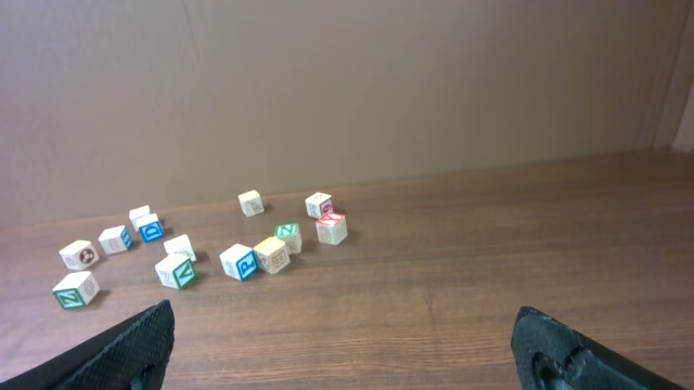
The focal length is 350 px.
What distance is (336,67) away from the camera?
0.554 meters

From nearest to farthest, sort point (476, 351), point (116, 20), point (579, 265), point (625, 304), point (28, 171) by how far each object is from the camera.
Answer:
point (476, 351) → point (625, 304) → point (579, 265) → point (116, 20) → point (28, 171)

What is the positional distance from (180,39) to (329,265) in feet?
1.365

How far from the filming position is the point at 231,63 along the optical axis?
55.3 centimetres

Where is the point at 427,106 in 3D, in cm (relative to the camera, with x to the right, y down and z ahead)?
(13.9, -14.4, 57.9)

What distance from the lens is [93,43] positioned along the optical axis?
21.35 inches

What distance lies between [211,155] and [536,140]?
22.27 inches

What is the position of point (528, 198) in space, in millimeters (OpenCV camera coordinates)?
(268, 7, 507)

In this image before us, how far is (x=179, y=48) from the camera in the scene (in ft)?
1.786

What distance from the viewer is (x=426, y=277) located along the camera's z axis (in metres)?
0.385

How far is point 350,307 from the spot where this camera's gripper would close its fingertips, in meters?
0.279

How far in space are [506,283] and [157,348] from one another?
13.78 inches

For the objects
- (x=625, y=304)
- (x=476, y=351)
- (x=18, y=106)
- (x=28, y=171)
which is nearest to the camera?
(x=476, y=351)

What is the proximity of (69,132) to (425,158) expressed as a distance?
0.623 meters

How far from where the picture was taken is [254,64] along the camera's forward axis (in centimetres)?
55.4

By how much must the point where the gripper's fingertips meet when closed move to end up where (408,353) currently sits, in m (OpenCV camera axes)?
(0.056, 0.102, 0.206)

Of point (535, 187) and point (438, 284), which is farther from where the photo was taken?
point (535, 187)

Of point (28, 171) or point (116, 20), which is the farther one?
point (28, 171)

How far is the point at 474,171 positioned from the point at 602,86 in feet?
0.777

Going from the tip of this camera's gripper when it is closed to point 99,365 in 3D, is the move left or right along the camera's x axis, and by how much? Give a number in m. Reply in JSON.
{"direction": "left", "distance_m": 0.047}

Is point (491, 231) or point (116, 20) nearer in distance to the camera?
point (491, 231)

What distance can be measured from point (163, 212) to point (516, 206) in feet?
1.956

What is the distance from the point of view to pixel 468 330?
0.313 meters

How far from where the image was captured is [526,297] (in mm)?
339

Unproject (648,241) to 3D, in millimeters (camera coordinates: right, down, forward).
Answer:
(340, 52, 387)

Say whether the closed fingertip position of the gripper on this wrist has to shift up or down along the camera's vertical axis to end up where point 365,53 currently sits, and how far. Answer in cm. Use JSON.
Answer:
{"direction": "up", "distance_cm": 25.3}

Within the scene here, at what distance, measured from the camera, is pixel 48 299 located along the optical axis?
447 millimetres
